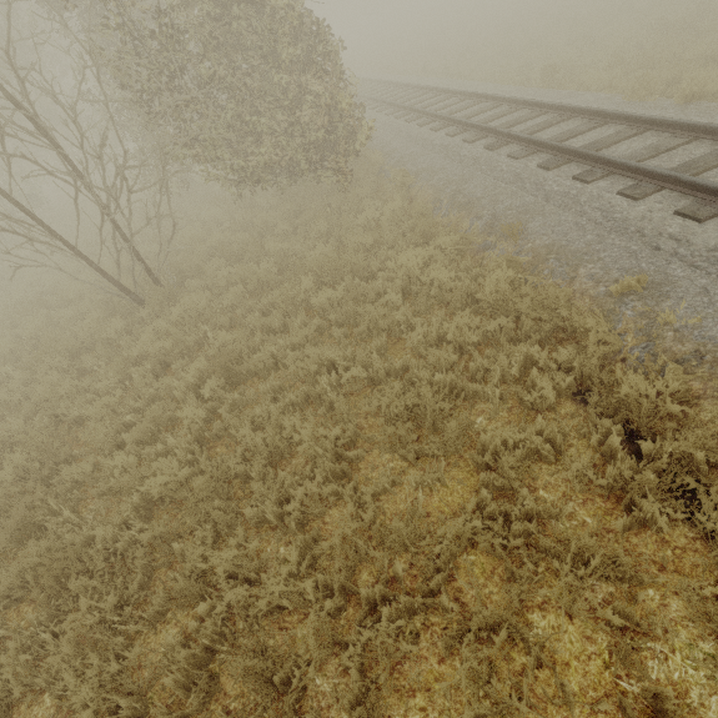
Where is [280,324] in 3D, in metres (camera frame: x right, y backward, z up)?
(-1.34, -6.91, 0.60)

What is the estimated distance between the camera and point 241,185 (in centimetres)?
979

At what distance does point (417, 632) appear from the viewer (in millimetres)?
3106

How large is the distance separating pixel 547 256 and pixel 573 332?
1.38 metres

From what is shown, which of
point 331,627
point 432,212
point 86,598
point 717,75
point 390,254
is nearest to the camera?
point 331,627

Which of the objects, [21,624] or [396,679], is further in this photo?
[21,624]

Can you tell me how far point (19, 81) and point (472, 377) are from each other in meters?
8.73

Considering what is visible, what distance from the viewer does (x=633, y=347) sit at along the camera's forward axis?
428 centimetres

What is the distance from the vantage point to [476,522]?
3169mm

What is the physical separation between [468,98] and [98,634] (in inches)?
586

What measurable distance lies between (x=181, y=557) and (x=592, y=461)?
13.7 ft

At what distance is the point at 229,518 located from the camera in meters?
4.32

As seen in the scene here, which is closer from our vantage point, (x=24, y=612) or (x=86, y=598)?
(x=86, y=598)

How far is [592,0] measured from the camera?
21630mm

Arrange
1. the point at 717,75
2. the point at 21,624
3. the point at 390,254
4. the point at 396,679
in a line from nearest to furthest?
the point at 396,679 → the point at 21,624 → the point at 390,254 → the point at 717,75

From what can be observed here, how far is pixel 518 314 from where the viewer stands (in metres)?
5.46

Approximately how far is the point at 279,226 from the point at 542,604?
9.05 m

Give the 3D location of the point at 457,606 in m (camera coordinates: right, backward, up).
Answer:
(0.78, -3.12, -1.96)

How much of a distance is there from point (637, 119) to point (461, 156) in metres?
3.39

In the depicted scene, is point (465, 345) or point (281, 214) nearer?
point (465, 345)

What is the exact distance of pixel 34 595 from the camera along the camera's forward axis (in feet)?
13.4

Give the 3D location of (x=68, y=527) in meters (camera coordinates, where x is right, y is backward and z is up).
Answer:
(-3.48, -4.83, -2.02)

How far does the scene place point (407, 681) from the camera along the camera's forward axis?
298 cm
